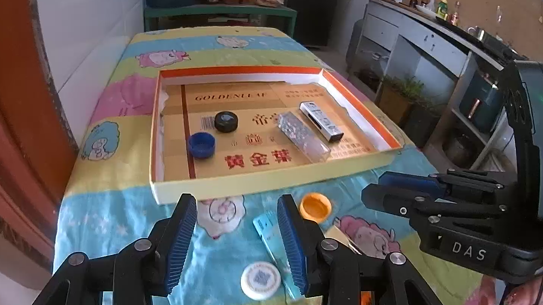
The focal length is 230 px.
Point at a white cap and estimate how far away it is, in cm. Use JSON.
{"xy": [260, 280], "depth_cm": 15.1}
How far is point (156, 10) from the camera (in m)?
0.960
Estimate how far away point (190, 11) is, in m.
1.011
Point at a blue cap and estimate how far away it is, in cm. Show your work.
Position in the image: (201, 144)
Opposite edges: (187, 145), (215, 145)
Span in pixels = 215 - 187 = 28 px
True span ≈ 3.1 cm
Distance from the camera = focal length * true span / span in pixels = 230 * 3.1 / 28 = 25.5 cm
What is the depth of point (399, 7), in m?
0.964
